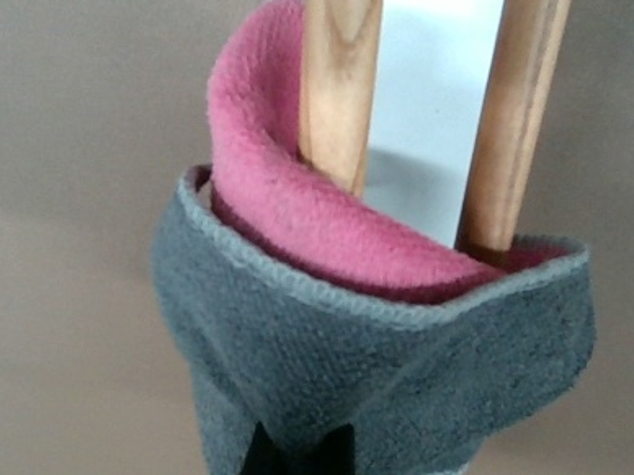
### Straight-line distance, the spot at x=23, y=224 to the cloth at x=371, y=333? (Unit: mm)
230 mm.

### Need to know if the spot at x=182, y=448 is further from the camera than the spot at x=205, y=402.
Yes.

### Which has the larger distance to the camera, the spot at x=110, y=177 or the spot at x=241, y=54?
The spot at x=110, y=177.

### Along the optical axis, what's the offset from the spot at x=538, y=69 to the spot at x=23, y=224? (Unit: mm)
155 mm.

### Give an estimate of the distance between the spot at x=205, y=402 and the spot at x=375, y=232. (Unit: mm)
67 mm.

